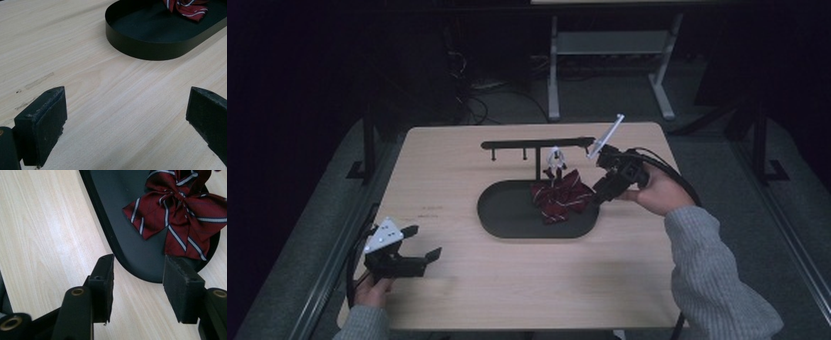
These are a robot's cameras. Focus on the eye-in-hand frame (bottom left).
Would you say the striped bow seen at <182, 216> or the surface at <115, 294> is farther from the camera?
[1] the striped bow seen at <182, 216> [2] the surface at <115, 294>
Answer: [2]
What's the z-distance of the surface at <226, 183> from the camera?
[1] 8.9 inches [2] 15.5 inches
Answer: [1]
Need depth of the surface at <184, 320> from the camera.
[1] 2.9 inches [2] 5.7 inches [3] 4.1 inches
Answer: [1]
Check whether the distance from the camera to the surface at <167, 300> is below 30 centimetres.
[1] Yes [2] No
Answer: [1]
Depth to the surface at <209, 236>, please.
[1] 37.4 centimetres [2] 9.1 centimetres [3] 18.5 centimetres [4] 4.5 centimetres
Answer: [3]
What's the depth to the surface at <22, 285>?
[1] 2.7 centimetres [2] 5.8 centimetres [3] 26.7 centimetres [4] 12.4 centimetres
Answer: [3]
